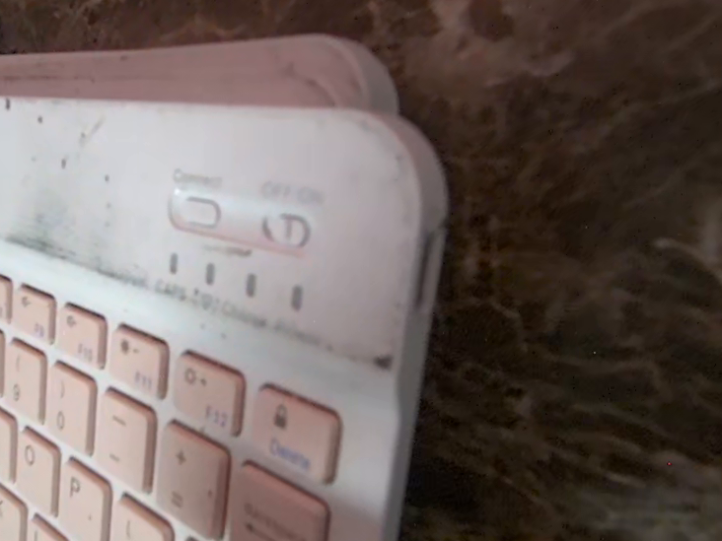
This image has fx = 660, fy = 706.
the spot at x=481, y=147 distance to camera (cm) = 11.2
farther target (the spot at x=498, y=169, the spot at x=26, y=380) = spot at x=26, y=380
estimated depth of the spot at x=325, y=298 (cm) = 9.4
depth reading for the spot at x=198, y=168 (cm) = 10.4
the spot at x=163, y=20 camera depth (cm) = 14.4
